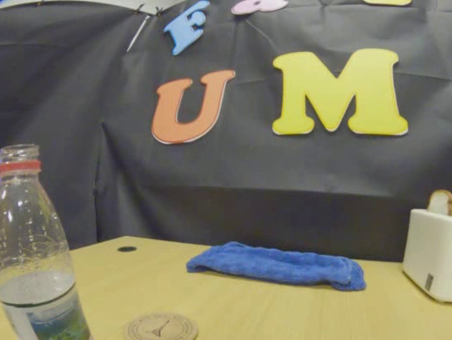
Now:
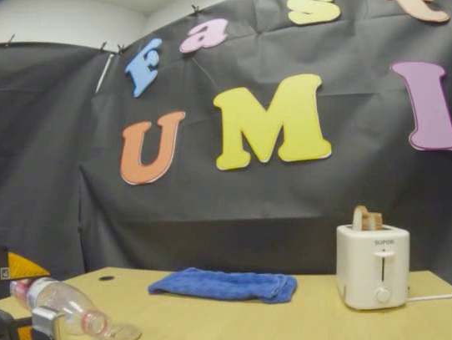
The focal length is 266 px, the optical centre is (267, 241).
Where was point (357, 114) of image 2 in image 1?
[434, 97]
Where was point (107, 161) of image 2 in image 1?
[136, 118]
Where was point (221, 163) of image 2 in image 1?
[278, 127]
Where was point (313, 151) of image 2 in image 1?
[388, 126]
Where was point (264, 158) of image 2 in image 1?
[331, 127]
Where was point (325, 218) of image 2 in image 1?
[395, 199]
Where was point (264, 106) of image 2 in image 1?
[334, 73]
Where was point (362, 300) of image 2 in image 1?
[451, 291]
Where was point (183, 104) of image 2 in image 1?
[233, 64]
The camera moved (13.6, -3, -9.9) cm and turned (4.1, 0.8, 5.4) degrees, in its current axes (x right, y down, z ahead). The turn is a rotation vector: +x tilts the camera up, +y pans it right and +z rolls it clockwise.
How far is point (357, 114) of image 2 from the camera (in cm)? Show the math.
In image 1: (434, 97)
Lens distortion: too large to triangulate
Estimated depth ~ 61.7 cm
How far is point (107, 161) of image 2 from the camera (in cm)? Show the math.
In image 1: (136, 118)
Lens distortion: too large to triangulate
Estimated depth ~ 98.3 cm
